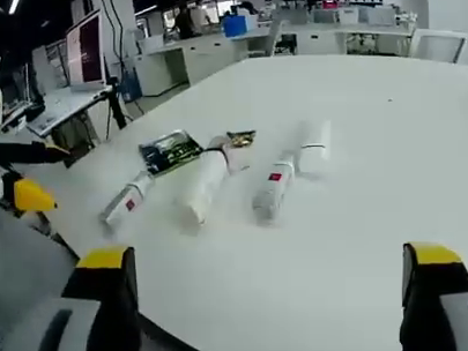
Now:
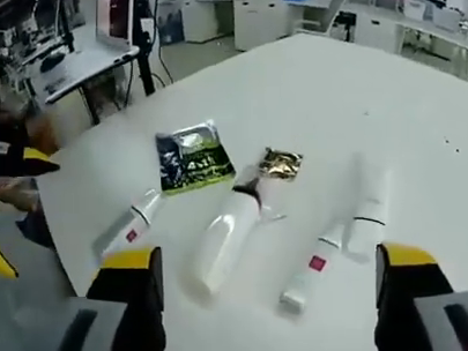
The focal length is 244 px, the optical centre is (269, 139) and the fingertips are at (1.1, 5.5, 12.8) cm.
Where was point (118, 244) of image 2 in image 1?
[119, 211]
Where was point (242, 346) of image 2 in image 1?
[229, 253]
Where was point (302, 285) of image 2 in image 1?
[268, 195]
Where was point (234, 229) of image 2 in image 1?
[210, 174]
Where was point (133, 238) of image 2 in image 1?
[132, 206]
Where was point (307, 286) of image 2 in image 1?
[271, 192]
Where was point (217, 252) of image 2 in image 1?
[199, 188]
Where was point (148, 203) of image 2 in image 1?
[140, 180]
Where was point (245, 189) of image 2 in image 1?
[215, 148]
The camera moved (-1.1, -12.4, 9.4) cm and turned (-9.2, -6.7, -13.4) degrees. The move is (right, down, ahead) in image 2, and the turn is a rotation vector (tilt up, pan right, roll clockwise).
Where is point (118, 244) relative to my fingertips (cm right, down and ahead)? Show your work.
Match in image 1: (119, 211)
Lens distortion: too large to triangulate
Depth by eye ≈ 24.0 cm
Right of the camera ≈ -18.7 cm
Down from the camera ≈ 13.0 cm
Offset = (right, down, depth) − fingertips = (-18.7, 13.0, 24.0) − (1.1, 5.5, 12.8) = (-19.8, 7.5, 11.2) cm
Is that point where the fingertips would close? no
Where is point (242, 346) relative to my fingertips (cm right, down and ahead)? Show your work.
Match in image 1: (229, 253)
Lens distortion: too large to triangulate
Depth by eye ≈ 17.3 cm
Right of the camera ≈ -2.6 cm
Down from the camera ≈ 20.4 cm
Offset = (right, down, depth) − fingertips = (-2.6, 20.4, 17.3) − (1.1, 5.5, 12.8) = (-3.7, 14.9, 4.5) cm
Is that point where the fingertips would close? no
